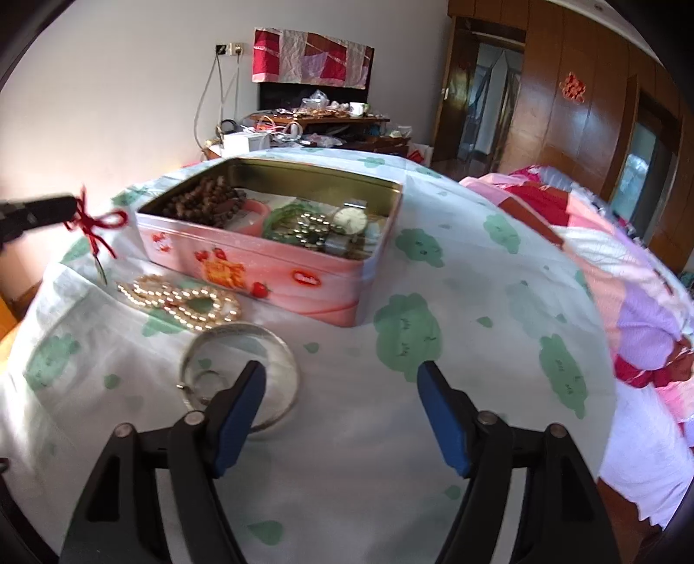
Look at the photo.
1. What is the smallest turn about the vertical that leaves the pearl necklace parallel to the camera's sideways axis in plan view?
approximately 9°
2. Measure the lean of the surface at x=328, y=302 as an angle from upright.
approximately 1°
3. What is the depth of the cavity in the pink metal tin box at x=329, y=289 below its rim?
approximately 0.038 m
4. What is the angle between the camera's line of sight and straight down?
approximately 52°
